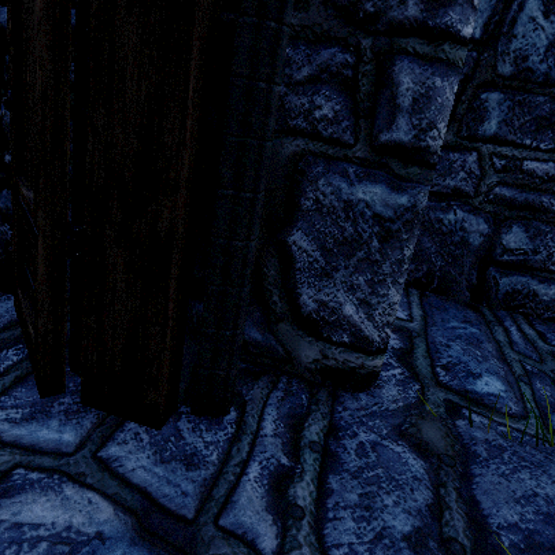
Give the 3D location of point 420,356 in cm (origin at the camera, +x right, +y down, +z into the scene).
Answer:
(83, 45, 260)

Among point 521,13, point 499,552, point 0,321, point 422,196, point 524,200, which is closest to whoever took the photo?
point 499,552

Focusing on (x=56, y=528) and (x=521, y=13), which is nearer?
(x=56, y=528)

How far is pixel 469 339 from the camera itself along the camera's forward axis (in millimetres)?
2915

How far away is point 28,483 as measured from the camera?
1.48 m

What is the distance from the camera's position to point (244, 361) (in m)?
2.26

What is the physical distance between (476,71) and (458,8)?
1628mm

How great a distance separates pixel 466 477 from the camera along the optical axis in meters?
1.81

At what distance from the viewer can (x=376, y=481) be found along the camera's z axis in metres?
1.72

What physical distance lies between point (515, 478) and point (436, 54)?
1.70 meters

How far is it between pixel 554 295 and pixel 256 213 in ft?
9.22

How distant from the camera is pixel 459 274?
3.44 meters

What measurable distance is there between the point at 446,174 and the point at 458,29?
5.73 ft

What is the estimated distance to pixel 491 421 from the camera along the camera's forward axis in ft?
7.09

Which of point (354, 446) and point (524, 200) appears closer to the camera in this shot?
point (354, 446)

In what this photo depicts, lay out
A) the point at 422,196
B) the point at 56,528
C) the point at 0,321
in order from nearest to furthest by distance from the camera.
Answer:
1. the point at 56,528
2. the point at 422,196
3. the point at 0,321

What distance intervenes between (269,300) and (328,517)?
2.99 feet

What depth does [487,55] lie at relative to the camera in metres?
2.87

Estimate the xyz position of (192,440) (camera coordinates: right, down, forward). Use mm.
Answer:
(-324, 614, 1752)

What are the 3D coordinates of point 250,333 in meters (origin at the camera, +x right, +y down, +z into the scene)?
(-0.13, 0.26, 2.20)

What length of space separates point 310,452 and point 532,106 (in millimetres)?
2712

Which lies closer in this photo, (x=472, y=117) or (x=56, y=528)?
(x=56, y=528)

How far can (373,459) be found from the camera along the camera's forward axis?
71.5 inches
